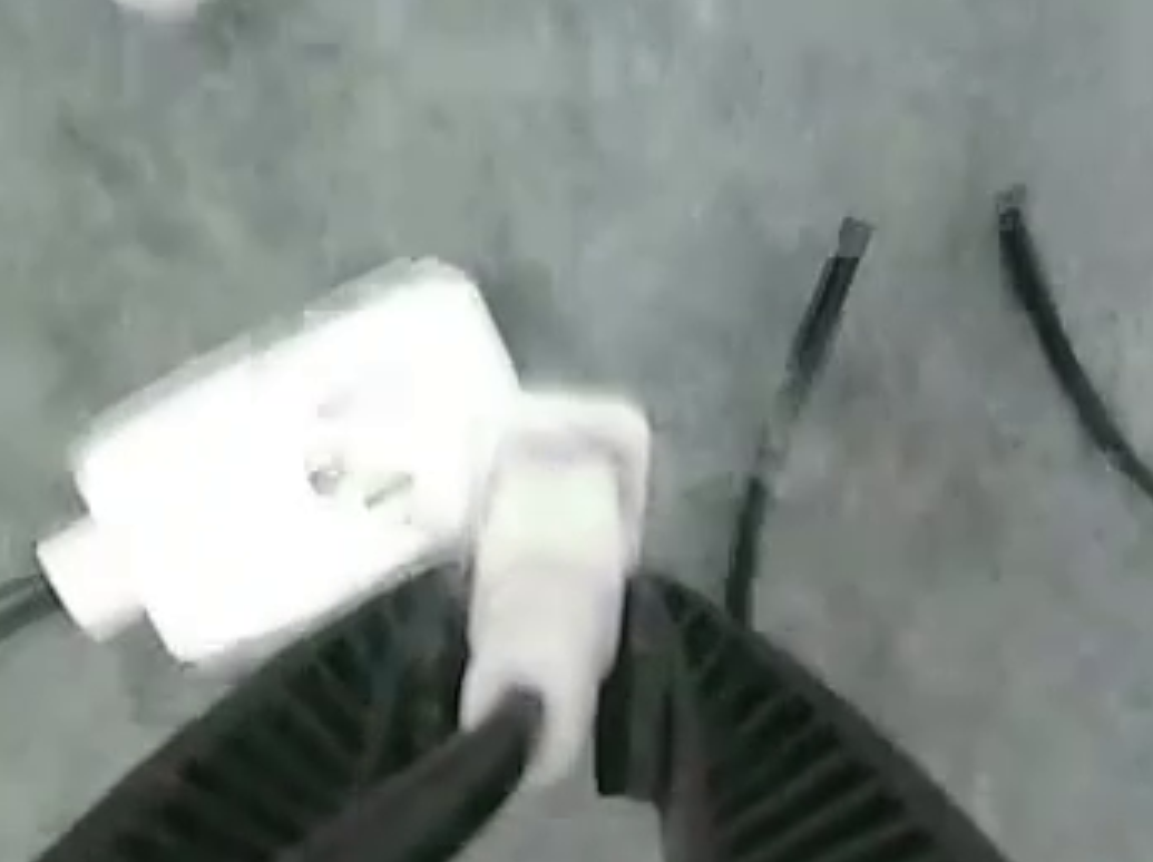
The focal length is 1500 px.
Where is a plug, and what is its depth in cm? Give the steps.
Location: (295, 472)
Opposite edges: (58, 595), (512, 368)
Size in the image = √((512 - 58)² + (595 - 368)²) = 508 px
Real size ≈ 6.2 cm
Depth = focal length · real size / size in the image = 1500 · 6.2 / 508 = 18.3 cm
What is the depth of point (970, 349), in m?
0.25
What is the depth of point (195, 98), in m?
0.19
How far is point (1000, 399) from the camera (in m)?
0.25
